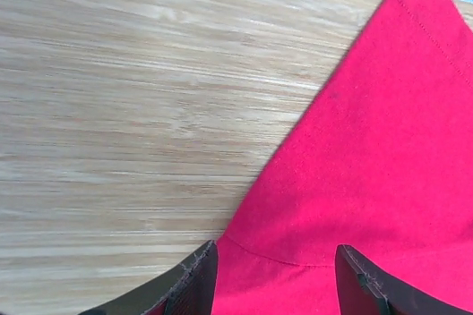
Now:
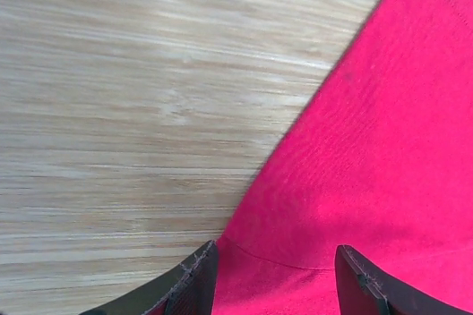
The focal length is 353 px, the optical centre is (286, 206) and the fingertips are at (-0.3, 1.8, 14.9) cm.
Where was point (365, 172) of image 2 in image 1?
[352, 179]
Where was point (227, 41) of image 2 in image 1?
[229, 67]
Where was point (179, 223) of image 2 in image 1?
[185, 223]
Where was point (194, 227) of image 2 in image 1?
[198, 227]
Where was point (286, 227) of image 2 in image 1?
[280, 228]
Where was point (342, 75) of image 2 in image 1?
[329, 94]
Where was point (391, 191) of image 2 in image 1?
[376, 197]
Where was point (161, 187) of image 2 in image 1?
[171, 191]
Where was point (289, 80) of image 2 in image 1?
[282, 99]
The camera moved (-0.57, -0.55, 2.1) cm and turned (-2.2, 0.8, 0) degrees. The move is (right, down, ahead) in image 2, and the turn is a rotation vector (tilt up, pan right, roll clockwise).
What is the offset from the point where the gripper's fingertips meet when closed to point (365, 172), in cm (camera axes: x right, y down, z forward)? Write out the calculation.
In image 1: (352, 179)
Lens distortion: small
With the camera's turn undone = (352, 179) rotated by (2.2, -0.8, 0) degrees = (347, 165)
Disparity in x = 347 - 365 = -18 px
Pixels from centre = 347 - 286 = 61 px
Depth = (focal length × move right - pixels from centre × move ahead) / disparity = (353 × (-0.57) - 61 × 2.1) / (-18) = (-201.21 - 128.1) / (-18) = -329.31 / (-18) = 18.3 cm
Right of the camera = (x - centre x) × depth / focal length = (365 - 286) × 18.3 / 353 = 4.1 cm
Down from the camera = (y - centre y) × depth / focal length = (172 - 206) × 18.3 / 353 = -1.8 cm
From the fingertips = (right, down, depth) - fingertips = (4.1, -1.8, 18.3) - (-0.3, 1.8, 14.9) = (4.4, -3.6, 3.4) cm
Between the fingers? no
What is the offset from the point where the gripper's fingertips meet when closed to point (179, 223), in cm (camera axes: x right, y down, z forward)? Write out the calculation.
In image 1: (185, 223)
Lens distortion: small
With the camera's turn undone = (185, 223) rotated by (2.2, -0.8, 0) degrees = (180, 209)
Disparity in y = 209 - 223 = -14 px
Pixels from centre = 209 - 206 = 3 px
Depth = (focal length × move down - pixels from centre × move ahead) / disparity = (353 × (-0.55) - 3 × 2.1) / (-14) = (-194.15 - 6.3) / (-14) = -200.45 / (-14) = 14.3 cm
Right of the camera = (x - centre x) × depth / focal length = (179 - 286) × 14.3 / 353 = -4.3 cm
Down from the camera = (y - centre y) × depth / focal length = (223 - 206) × 14.3 / 353 = 0.7 cm
From the fingertips = (right, down, depth) - fingertips = (-4.3, 0.7, 14.3) - (-0.3, 1.8, 14.9) = (-4.0, -1.1, -0.6) cm
Between the fingers? maybe
